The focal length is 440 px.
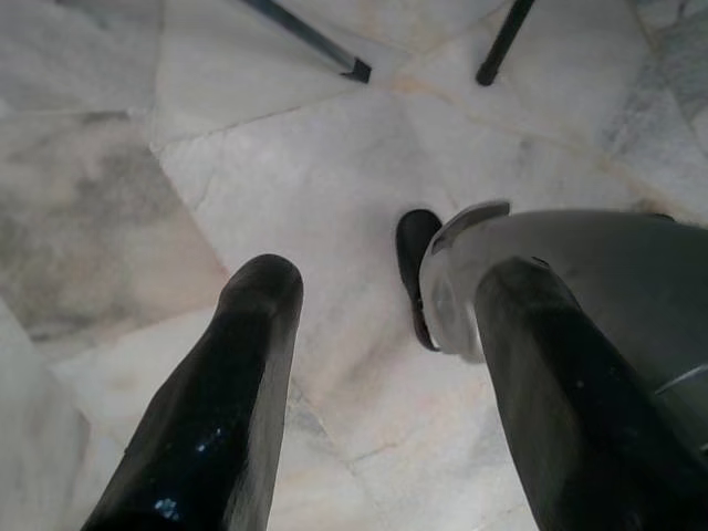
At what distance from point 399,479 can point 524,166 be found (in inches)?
18.42

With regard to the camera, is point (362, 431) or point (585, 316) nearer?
point (585, 316)

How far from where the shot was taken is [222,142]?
576 mm

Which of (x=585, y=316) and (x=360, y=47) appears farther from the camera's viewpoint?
(x=360, y=47)

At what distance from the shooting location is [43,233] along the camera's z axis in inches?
23.67

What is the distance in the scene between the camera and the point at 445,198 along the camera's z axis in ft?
1.922

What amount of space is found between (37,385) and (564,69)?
83.7 centimetres

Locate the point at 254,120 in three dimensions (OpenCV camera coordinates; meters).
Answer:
(-0.129, -0.189, 0.572)

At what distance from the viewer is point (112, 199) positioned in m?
0.591

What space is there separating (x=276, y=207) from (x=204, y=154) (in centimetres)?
11.6

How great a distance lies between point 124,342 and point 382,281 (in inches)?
14.48

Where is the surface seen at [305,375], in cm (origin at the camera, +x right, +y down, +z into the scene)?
(-6.8, 15.0, 61.9)

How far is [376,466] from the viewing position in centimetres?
63.7

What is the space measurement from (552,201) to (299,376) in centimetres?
41.4

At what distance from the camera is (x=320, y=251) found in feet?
1.957

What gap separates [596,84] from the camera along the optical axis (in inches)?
22.20

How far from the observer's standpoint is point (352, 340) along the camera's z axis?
2.010 ft

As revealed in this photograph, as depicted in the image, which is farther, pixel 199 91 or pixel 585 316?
pixel 199 91

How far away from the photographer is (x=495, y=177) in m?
0.581

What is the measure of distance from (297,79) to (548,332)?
1.840ft

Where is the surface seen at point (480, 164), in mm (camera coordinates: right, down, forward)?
(163, -134, 579)
